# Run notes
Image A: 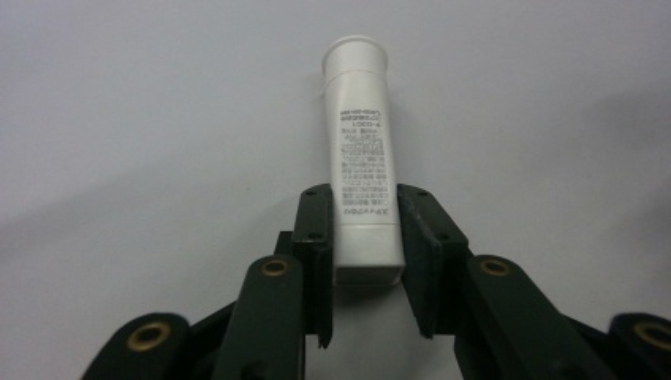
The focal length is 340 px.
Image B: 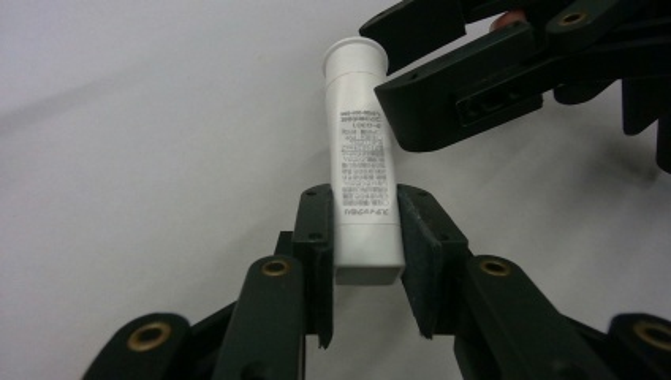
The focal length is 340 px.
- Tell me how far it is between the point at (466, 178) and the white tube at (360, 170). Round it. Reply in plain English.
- Around 9 cm, point to point.
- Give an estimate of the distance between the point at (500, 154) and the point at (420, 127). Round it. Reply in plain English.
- Looks like 10 cm.
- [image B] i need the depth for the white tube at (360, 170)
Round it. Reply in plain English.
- Estimated at 9 cm.
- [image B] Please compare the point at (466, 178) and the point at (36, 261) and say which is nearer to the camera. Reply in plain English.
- Going with the point at (36, 261).
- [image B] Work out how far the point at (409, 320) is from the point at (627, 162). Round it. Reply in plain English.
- My estimate is 14 cm.
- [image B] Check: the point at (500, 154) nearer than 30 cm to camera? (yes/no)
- yes
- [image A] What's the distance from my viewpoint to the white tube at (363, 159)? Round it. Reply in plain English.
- Roughly 9 cm.
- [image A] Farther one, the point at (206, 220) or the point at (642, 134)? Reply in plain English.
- The farther one is the point at (642, 134).
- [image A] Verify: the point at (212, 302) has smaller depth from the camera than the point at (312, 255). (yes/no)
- no
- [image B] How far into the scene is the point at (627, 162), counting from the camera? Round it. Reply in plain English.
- It's about 17 cm away.
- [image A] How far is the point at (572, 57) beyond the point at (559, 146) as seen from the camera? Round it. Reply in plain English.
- By about 3 cm.
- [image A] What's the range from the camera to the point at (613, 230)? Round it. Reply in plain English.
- Somewhere near 12 cm.
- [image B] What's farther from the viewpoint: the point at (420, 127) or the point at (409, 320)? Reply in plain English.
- I think the point at (409, 320).
